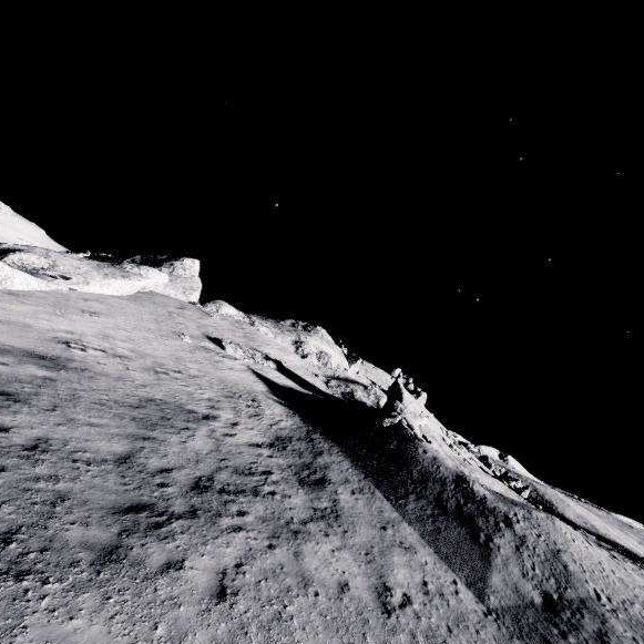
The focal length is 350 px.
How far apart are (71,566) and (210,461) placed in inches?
260

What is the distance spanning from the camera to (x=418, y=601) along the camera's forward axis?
9.05 m

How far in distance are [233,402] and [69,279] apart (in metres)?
15.9

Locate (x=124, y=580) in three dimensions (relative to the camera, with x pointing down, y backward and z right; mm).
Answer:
(4309, -5789, -3274)

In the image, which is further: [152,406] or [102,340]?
[102,340]

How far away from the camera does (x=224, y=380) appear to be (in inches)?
896

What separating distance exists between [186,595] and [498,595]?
9.98 m

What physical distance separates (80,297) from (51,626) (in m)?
23.5

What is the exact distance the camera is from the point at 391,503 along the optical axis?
48.5ft

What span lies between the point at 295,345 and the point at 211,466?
105ft

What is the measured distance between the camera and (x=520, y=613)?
10.4 metres

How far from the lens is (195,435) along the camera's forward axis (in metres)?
13.8

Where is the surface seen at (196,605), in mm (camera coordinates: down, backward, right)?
(4835, -5903, -2124)

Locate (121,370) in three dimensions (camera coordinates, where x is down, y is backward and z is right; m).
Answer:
(2.33, -16.45, -9.32)

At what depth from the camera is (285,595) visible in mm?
7113

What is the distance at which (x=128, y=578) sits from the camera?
587 centimetres

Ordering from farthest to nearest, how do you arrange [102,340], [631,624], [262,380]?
[262,380] > [102,340] > [631,624]

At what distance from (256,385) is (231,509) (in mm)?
15777

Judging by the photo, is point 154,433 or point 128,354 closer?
point 154,433

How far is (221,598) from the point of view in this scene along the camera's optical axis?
6.31 metres

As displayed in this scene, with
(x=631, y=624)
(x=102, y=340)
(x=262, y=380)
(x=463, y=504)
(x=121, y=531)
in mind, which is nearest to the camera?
(x=121, y=531)

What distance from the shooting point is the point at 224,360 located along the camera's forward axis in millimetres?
26774

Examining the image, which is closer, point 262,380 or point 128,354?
point 128,354
